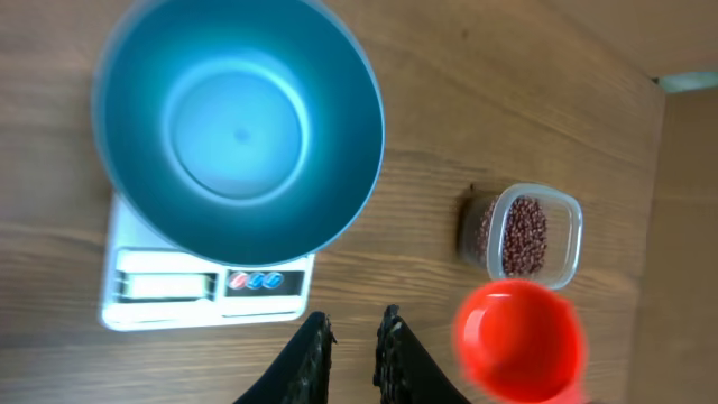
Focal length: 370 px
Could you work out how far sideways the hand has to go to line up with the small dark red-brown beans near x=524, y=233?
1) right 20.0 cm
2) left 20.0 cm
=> 1)
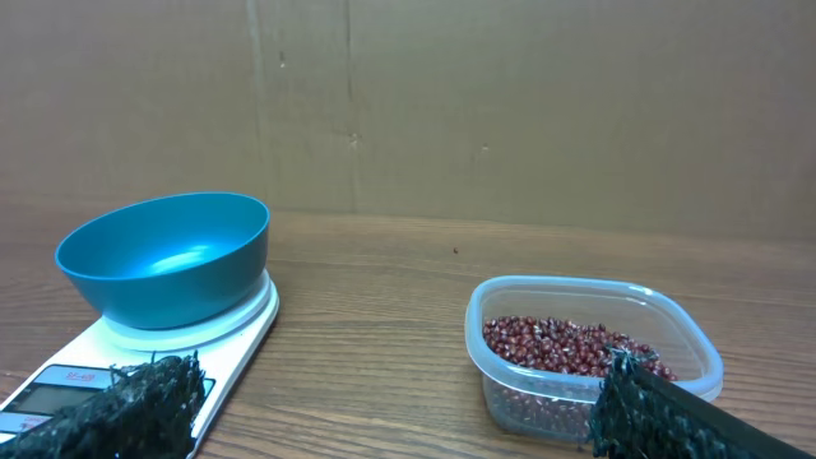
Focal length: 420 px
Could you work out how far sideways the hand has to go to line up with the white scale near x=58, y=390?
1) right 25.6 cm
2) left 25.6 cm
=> 2)
